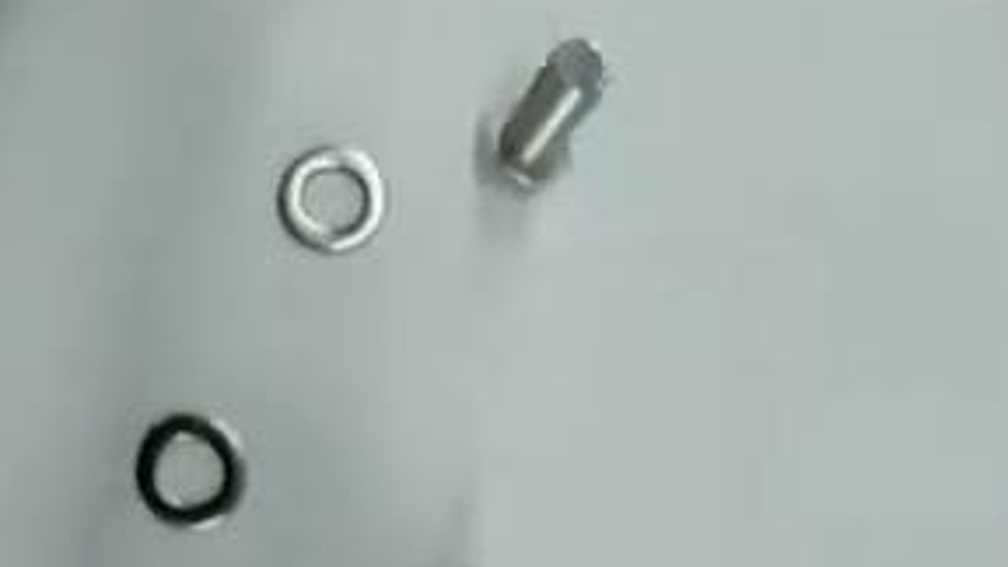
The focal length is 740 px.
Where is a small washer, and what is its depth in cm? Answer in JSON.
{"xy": [334, 159], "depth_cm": 24.2}
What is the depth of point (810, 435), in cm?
25.0
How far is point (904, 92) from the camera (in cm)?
28.8
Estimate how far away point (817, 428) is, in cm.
25.1
